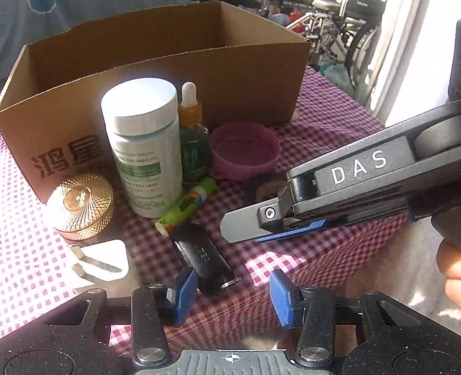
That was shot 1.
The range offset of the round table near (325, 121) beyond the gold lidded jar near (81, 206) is 164 mm.
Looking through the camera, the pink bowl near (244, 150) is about 278 mm away.
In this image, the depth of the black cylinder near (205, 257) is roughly 189 mm.
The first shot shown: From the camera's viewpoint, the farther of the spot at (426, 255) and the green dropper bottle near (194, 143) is the spot at (426, 255).
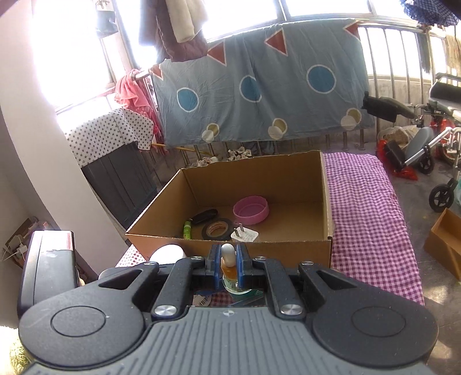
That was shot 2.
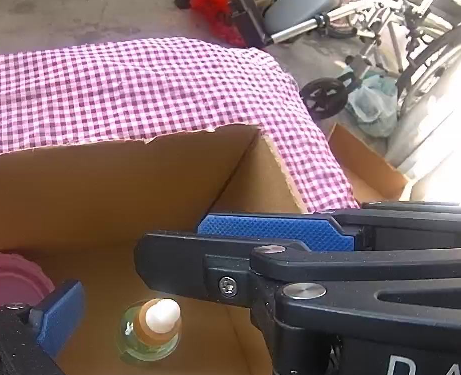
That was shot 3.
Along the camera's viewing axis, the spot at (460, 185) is 932 mm out.
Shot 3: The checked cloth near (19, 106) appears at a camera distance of 275 mm.
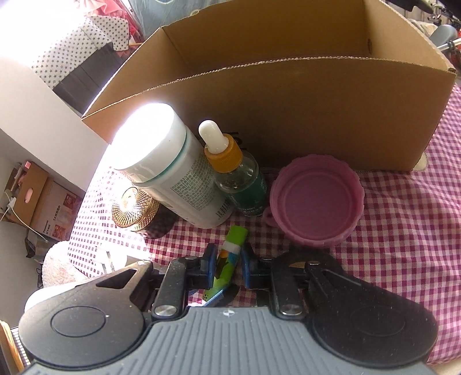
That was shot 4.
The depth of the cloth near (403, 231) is 121 mm.
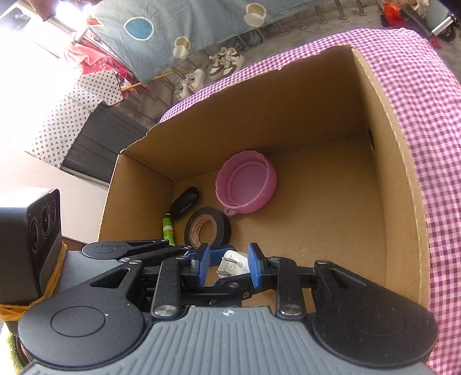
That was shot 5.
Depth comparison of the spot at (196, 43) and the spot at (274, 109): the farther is the spot at (196, 43).
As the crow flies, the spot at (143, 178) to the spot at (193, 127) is 118 mm.
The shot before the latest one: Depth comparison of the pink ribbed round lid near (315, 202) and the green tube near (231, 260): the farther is the pink ribbed round lid.
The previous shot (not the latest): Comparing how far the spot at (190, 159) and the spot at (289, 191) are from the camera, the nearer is the spot at (190, 159).
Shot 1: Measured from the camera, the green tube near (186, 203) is 217 mm away.
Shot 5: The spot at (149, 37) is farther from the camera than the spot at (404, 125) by 918 mm.
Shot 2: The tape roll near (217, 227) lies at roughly 421 mm from the camera.
